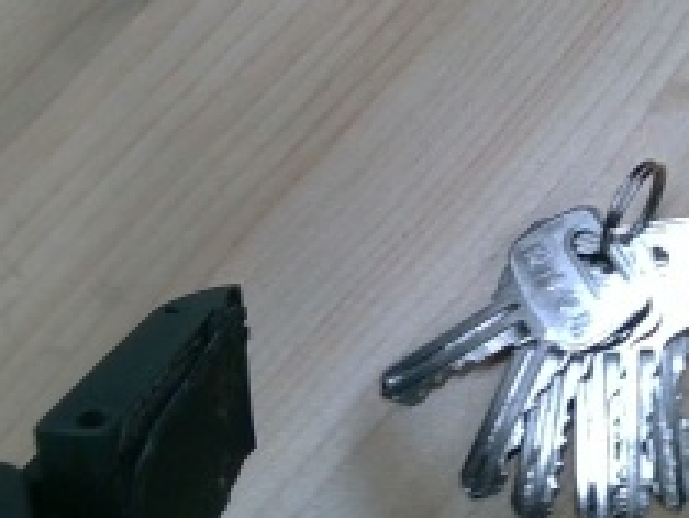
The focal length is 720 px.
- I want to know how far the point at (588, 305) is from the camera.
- 126 mm
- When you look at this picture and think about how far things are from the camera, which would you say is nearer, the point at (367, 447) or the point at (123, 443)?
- The point at (123, 443)
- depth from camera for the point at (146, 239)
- 159 mm
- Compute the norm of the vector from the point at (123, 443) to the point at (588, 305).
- 87 mm
